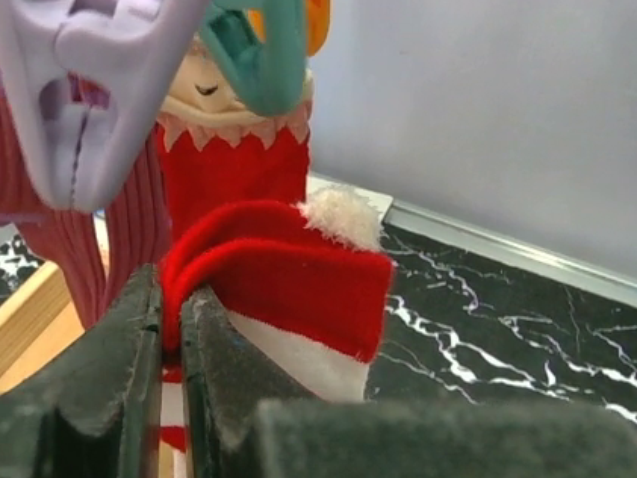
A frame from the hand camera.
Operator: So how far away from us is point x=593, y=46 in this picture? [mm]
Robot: about 573 millimeters
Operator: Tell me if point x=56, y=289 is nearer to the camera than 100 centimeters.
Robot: yes
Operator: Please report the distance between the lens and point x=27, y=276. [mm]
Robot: about 623 millimeters
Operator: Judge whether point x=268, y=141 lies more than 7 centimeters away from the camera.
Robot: yes
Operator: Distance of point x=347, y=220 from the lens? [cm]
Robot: about 14.3 centimeters
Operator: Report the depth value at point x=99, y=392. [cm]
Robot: about 7.7 centimeters
